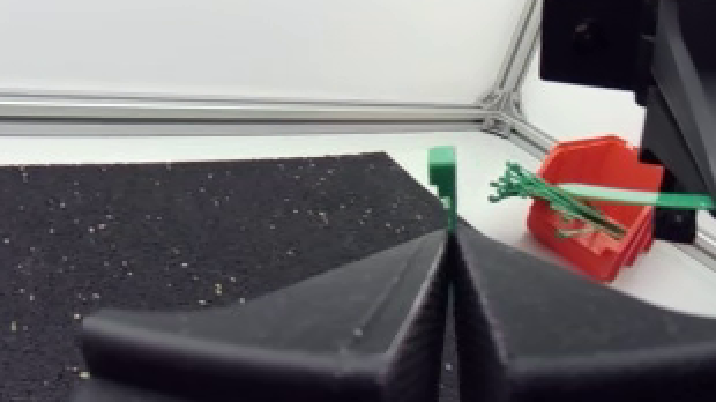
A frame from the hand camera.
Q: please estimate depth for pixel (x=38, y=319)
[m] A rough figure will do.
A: 0.31 m.
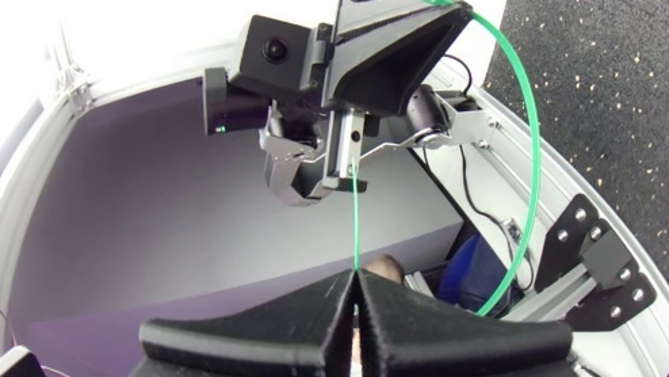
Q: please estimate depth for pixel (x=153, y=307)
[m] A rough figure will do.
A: 1.17 m.
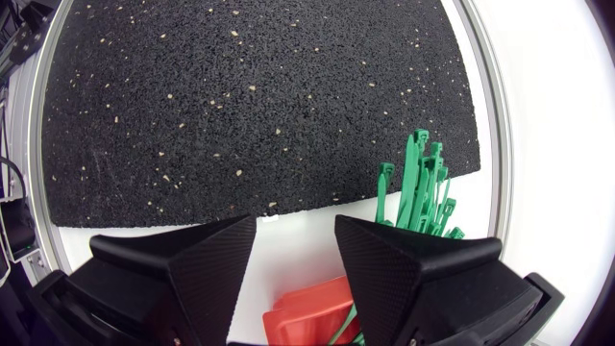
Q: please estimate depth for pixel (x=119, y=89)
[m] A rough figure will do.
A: 0.14 m.
